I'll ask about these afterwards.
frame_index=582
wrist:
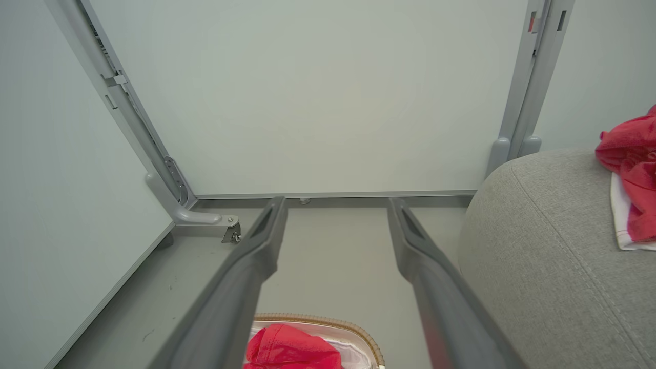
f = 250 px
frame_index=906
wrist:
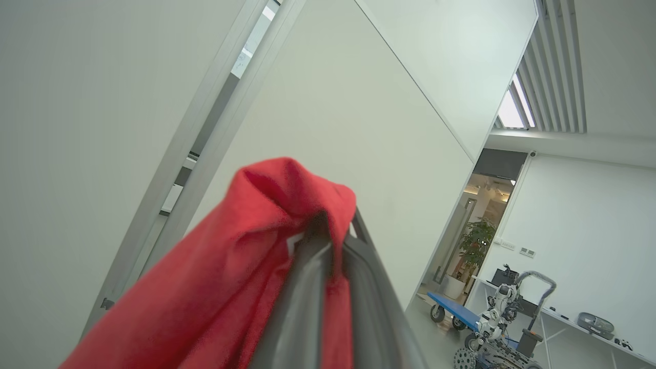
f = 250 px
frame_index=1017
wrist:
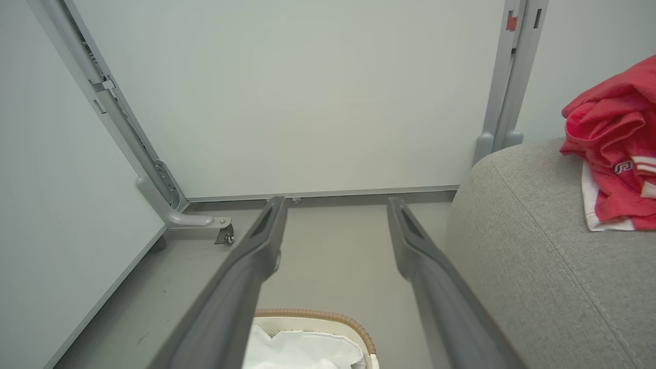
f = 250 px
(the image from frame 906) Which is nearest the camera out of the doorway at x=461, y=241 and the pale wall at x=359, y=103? the pale wall
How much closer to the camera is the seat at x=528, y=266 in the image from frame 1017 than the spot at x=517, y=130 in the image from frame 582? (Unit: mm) 309 mm
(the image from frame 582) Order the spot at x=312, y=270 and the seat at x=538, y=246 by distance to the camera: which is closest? the seat at x=538, y=246
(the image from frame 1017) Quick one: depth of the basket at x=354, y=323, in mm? 365 mm
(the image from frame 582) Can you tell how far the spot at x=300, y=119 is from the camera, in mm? 614 mm
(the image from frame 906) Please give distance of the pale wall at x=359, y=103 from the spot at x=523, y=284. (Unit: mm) 2130 mm
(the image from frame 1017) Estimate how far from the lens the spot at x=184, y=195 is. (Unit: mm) 818 mm
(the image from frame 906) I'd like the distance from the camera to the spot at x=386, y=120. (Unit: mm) 613 mm
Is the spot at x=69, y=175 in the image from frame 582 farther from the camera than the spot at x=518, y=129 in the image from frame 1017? nope
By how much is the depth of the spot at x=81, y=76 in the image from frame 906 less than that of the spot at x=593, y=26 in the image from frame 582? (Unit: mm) 107 mm
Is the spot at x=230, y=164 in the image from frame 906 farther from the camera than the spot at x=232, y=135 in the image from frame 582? nope
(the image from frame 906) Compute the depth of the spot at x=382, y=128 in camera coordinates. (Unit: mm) 612 mm
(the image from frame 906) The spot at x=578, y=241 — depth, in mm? 1871 mm
